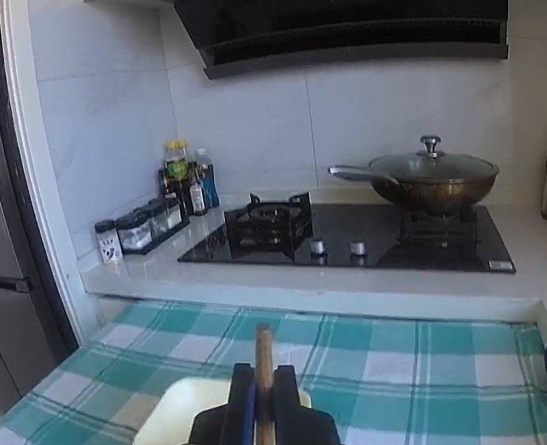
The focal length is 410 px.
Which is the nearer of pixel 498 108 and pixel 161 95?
pixel 498 108

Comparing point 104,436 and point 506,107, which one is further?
point 506,107

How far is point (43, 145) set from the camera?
834 mm

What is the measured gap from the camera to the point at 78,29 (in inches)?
36.10

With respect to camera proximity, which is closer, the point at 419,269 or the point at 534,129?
the point at 419,269

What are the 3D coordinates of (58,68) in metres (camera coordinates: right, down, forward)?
(-0.531, -0.402, 0.866)

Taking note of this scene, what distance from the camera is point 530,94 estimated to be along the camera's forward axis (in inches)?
38.00

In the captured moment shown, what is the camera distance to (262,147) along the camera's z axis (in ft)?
4.279

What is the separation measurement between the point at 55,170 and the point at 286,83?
0.720 m

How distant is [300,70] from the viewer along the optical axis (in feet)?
3.889

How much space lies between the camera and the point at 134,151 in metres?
1.171

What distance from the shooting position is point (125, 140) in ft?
3.704

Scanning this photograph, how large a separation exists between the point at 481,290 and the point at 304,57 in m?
0.776

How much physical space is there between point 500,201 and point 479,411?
2.696 feet

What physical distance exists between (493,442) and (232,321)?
518mm

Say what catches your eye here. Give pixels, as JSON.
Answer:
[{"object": "chopstick", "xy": [264, 444]}]

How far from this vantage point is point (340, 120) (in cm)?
119.5

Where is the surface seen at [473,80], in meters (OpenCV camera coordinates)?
(0.572, -0.420, 1.020)
